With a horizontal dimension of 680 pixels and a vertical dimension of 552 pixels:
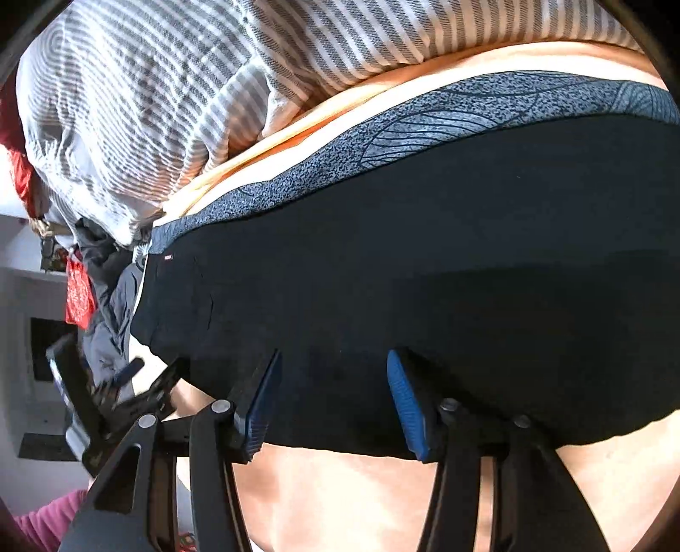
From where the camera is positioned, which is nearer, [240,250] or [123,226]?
[240,250]

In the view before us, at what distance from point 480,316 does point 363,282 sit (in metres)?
0.06

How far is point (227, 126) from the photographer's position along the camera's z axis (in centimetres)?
17.7

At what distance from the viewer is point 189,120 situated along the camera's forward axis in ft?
0.57

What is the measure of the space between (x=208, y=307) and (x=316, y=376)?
0.13m

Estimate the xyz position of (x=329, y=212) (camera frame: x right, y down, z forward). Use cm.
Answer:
(-0.5, -4.4, 15.1)

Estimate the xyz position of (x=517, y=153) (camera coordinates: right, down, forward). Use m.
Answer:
(0.085, -0.064, 0.091)

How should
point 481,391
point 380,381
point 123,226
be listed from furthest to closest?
point 123,226, point 380,381, point 481,391

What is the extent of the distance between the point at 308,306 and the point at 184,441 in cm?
10.0

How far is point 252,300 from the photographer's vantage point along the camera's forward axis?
17.9 cm

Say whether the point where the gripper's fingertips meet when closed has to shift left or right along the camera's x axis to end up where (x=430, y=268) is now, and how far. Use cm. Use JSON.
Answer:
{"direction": "right", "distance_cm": 4.0}

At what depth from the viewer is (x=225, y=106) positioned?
0.526ft

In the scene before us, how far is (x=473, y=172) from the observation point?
0.10m

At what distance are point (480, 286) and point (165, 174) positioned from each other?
33.8 cm

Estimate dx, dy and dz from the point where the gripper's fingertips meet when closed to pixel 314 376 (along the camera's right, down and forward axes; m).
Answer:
(-0.014, 0.012, 0.007)

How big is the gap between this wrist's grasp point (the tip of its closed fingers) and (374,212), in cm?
7.8

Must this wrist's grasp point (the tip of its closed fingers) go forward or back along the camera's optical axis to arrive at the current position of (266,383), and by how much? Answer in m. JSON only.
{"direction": "back", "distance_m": 0.040}

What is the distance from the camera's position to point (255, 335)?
168 millimetres

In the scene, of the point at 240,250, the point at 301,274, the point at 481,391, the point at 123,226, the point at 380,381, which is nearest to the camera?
the point at 481,391

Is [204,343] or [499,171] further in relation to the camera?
[204,343]

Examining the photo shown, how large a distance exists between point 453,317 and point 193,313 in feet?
0.72

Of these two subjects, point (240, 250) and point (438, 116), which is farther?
point (240, 250)

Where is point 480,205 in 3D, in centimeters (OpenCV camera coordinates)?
(6.4, -3.7, 10.2)

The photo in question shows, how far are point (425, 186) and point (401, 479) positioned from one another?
0.15 m

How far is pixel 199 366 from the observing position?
0.19 meters

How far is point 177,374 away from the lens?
0.19 m

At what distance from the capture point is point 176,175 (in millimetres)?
251
